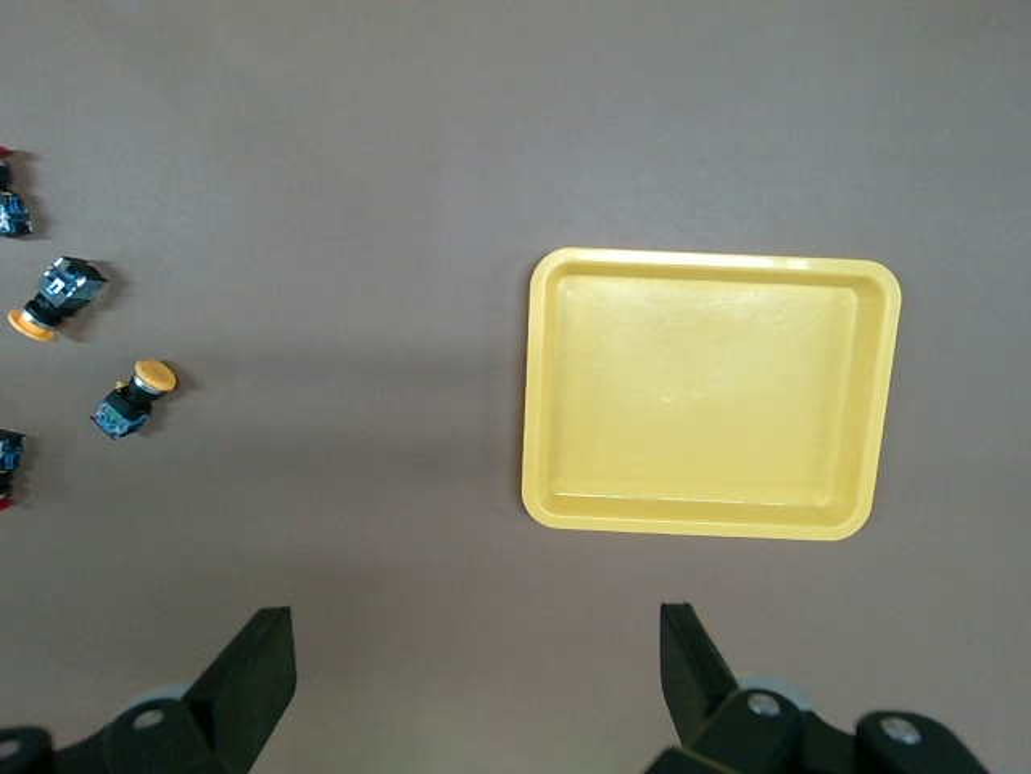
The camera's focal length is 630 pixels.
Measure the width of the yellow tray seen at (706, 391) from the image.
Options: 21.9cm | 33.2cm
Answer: 33.2cm
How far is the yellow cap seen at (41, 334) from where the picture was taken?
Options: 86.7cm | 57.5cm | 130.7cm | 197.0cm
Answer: 57.5cm
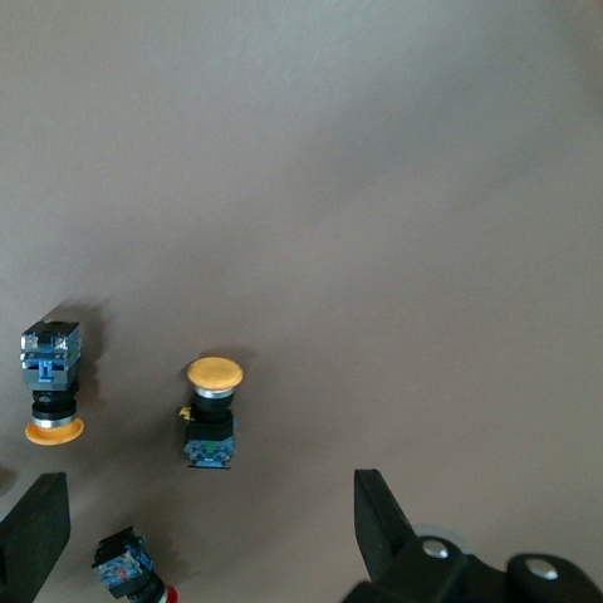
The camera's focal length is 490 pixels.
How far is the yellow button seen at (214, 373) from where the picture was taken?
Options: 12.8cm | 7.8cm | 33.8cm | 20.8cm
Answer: 33.8cm
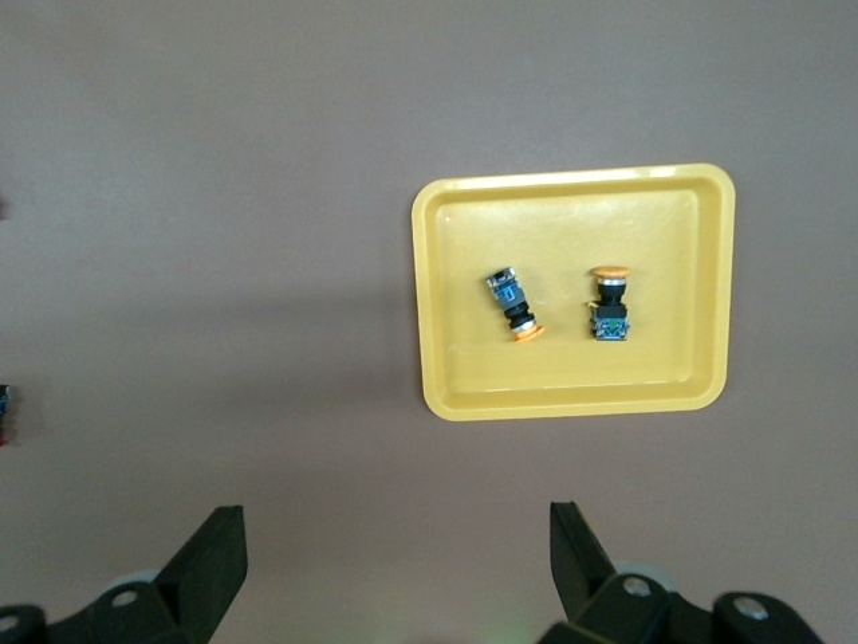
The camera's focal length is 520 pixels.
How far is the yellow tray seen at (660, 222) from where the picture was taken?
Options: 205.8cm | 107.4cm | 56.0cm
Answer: 56.0cm
